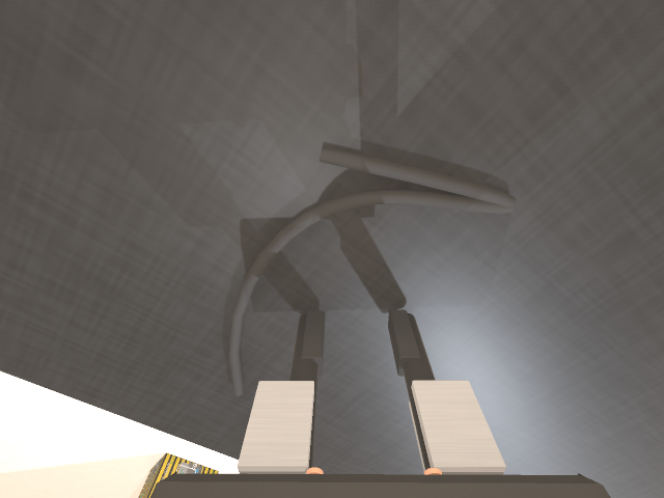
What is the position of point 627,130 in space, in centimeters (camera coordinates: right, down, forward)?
(12.2, -4.9, 12.9)

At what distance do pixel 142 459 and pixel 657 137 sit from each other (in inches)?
89.21

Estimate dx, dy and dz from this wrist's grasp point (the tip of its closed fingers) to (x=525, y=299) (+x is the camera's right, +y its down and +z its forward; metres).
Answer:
(0.093, -0.011, 0.000)

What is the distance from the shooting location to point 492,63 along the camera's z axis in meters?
0.116

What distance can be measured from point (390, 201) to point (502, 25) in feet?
0.241

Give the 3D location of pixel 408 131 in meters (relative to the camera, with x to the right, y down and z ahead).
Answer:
(0.031, -0.049, 0.128)

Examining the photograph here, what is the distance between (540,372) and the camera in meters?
0.200

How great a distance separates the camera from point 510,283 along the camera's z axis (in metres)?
0.166

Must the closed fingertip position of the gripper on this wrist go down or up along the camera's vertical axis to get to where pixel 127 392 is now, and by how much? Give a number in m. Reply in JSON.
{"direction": "down", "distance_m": 0.056}

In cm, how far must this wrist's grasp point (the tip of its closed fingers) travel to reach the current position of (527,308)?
9.7

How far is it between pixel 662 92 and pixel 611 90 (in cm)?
2.1

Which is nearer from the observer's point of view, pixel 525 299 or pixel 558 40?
pixel 558 40

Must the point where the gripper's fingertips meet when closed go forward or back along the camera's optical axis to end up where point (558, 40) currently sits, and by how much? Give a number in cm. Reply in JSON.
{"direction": "back", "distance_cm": 5.7}

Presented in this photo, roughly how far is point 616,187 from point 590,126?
1.35 inches

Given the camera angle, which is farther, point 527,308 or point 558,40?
point 527,308

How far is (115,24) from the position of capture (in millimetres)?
109

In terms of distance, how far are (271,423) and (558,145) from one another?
0.526 feet

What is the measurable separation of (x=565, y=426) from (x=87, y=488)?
2.591 meters

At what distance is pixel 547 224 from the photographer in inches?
5.87

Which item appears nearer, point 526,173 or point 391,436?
point 526,173

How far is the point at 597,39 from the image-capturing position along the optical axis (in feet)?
0.372

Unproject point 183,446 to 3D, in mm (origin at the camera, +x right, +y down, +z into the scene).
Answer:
(-780, 1035, 1624)

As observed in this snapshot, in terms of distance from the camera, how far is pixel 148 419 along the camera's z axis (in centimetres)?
21.9

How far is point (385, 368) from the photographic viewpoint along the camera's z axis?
0.645 ft

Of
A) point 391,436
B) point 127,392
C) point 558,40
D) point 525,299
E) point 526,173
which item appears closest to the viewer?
point 558,40

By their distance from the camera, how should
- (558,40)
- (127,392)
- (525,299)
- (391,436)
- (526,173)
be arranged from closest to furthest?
(558,40), (526,173), (525,299), (127,392), (391,436)

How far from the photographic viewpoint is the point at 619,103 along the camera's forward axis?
4.86 inches
